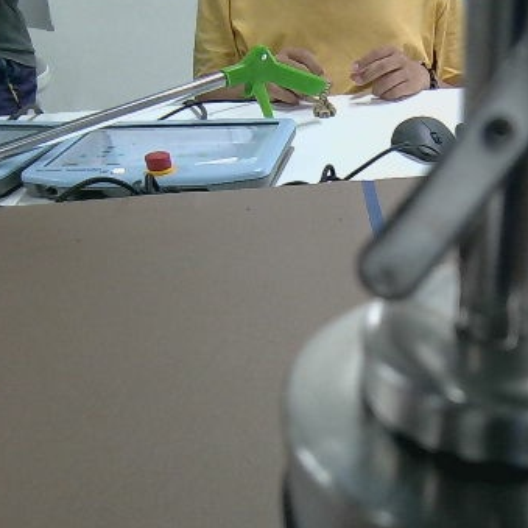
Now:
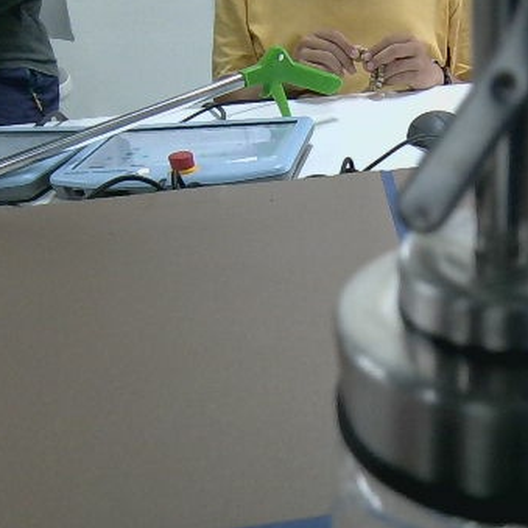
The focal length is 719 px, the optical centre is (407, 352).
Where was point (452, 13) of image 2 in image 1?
[439, 16]
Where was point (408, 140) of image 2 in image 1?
[393, 148]
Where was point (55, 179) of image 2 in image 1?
[26, 176]
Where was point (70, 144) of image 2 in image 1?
[45, 139]
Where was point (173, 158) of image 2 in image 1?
[150, 158]
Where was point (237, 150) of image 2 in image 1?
[216, 151]
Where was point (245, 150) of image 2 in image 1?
[224, 151]
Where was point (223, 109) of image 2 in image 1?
[204, 107]
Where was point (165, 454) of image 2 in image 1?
[123, 488]
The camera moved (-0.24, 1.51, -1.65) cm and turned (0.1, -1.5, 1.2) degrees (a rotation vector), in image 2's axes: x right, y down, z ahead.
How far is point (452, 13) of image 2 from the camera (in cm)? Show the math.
Same point in image 1: (439, 16)
Lens distortion: small
Corrected for the turn = (439, 16) rotated by (-0.1, 1.5, -1.2) degrees = (451, 16)
Disparity in y = 16 - 13 = 3 px, too small to triangulate
Depth ≈ 135.4 cm
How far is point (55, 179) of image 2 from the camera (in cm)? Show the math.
Same point in image 1: (26, 176)
Lens distortion: small
Corrected for the turn = (26, 176) rotated by (-0.1, 1.5, -1.2) degrees = (46, 187)
Disparity in x = 46 - 55 = -9 px, too small to triangulate
Depth ≈ 87.0 cm
